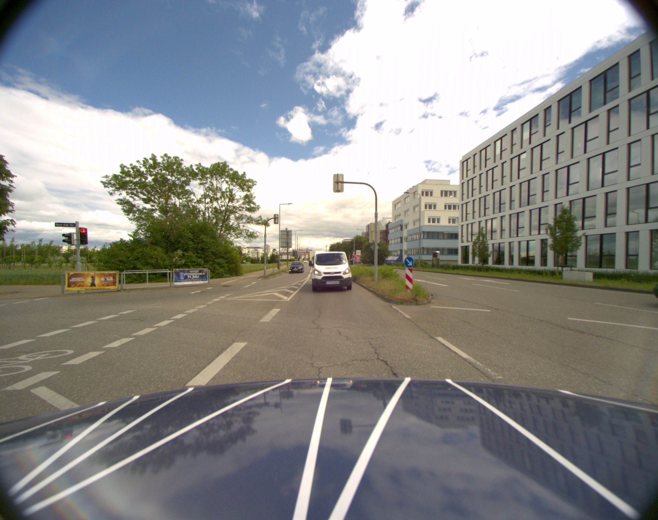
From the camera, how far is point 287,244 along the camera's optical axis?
46.1 metres

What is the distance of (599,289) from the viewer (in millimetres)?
9977

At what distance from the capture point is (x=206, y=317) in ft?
23.3

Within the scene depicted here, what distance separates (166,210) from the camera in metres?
23.8

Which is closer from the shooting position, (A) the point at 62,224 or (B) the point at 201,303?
(B) the point at 201,303

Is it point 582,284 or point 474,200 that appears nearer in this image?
point 582,284

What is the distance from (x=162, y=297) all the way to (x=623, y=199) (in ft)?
109

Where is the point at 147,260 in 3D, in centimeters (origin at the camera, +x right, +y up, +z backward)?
(-1417, 18, -1789)

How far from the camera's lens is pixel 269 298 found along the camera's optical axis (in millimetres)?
10395

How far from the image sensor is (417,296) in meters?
7.77

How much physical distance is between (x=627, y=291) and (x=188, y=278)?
813 inches

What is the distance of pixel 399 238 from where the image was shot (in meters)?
68.2

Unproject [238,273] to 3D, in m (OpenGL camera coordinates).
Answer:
(-10.88, -1.26, -27.40)

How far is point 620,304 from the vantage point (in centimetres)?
754

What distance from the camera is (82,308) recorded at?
8.68 metres

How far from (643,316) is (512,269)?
2554 cm

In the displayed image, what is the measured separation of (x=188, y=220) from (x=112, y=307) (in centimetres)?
1621

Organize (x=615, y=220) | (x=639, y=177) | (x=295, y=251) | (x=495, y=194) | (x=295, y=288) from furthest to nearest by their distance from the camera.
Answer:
(x=295, y=251)
(x=495, y=194)
(x=615, y=220)
(x=639, y=177)
(x=295, y=288)

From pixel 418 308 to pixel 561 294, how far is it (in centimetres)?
706

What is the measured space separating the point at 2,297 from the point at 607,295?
27.5m

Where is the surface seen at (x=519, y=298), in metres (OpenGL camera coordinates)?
(7.41, -1.40, -9.04)

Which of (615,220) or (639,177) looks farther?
(615,220)

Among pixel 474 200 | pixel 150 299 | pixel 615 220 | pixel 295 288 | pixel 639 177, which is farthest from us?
pixel 474 200
